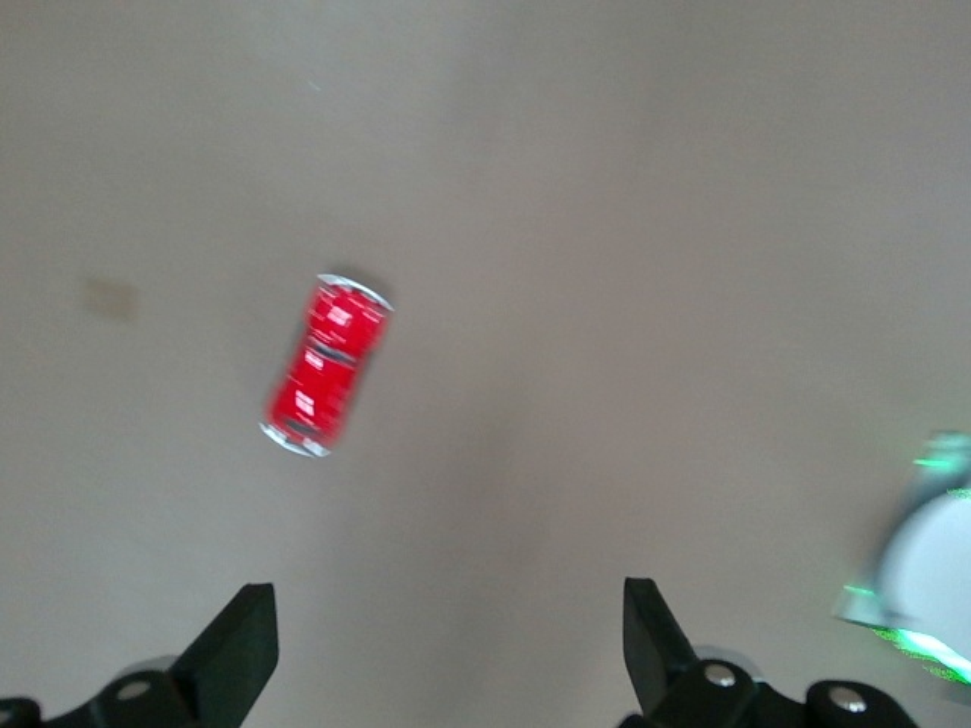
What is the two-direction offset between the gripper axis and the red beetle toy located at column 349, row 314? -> 3.1 inches to the left, then 3.1 inches up
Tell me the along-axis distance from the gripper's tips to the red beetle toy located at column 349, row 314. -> 8.3 inches
